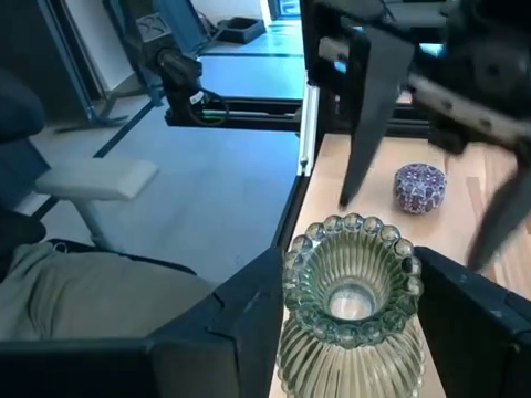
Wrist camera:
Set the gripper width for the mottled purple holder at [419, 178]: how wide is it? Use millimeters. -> Something like 59 mm.
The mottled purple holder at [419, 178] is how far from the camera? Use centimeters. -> Approximately 43.2 cm.
